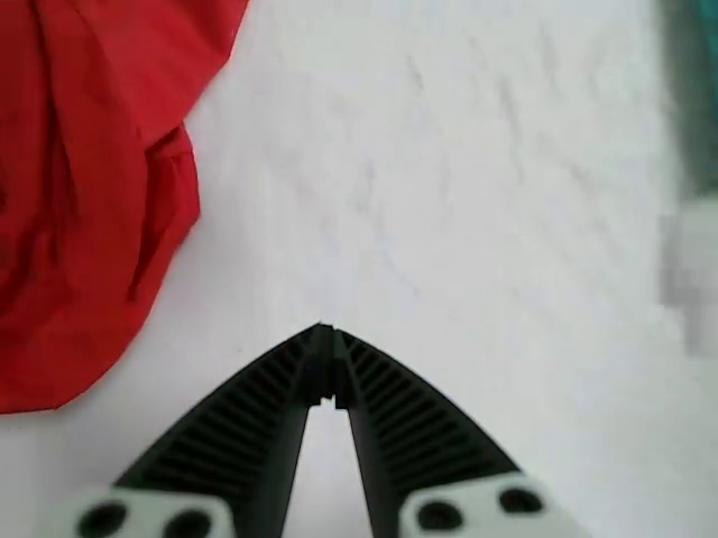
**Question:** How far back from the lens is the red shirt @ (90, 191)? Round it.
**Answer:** 19 centimetres from the camera.

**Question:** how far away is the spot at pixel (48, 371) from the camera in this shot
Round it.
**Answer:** It's about 20 centimetres away.

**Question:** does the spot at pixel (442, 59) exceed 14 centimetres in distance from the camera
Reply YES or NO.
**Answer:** YES.

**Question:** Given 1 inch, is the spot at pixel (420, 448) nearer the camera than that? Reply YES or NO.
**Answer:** NO.

